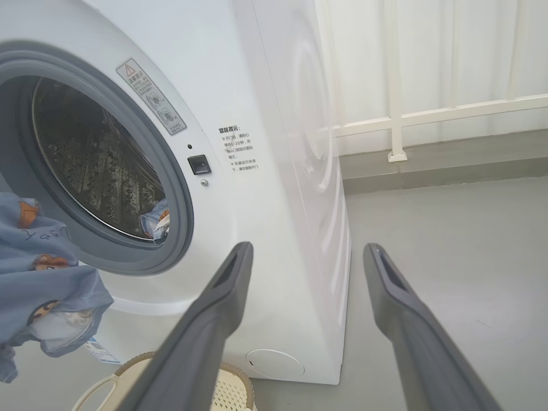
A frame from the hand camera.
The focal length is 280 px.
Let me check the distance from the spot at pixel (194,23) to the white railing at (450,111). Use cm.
Looks like 90 cm.
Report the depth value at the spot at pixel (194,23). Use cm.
The depth is 22 cm.
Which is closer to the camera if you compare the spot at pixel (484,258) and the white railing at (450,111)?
Pretty sure it's the spot at pixel (484,258).
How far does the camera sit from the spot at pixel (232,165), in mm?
Its depth is about 281 mm.
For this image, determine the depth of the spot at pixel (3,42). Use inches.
Maybe 12 in.
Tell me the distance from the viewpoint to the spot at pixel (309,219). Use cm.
It's about 36 cm away.
